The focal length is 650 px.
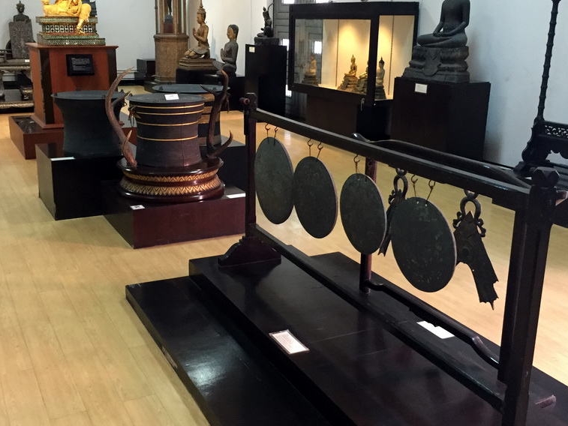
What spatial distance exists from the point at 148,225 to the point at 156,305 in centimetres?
109

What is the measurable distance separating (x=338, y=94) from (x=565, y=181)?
3.17 meters

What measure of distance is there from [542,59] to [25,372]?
191 inches

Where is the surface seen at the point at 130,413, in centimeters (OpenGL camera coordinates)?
(-57, -75, -240)

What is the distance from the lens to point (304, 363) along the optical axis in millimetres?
2409

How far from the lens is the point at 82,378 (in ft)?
8.57

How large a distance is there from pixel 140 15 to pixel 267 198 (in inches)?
481

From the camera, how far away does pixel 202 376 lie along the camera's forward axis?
8.19 feet

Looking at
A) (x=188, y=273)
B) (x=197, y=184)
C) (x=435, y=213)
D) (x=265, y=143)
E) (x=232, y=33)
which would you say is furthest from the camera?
(x=232, y=33)

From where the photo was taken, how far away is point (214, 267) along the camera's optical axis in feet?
10.9

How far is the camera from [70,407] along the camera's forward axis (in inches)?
95.1

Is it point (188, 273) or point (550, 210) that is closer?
point (550, 210)

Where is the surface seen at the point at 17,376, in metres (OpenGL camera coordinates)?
(-1.09, -0.67, -2.61)

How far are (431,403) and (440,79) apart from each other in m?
4.51

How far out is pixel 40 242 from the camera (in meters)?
4.14

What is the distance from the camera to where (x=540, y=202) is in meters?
1.65

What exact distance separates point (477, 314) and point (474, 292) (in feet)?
1.01

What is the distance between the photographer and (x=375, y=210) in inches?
87.6

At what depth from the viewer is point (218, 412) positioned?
89.8 inches

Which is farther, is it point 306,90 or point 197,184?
point 306,90

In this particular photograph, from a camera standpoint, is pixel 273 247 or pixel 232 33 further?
pixel 232 33

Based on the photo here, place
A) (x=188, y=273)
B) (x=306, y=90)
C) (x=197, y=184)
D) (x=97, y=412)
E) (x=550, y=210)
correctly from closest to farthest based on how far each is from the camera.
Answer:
(x=550, y=210)
(x=97, y=412)
(x=188, y=273)
(x=197, y=184)
(x=306, y=90)

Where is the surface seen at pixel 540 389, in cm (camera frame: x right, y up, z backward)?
(89, -61, -231)
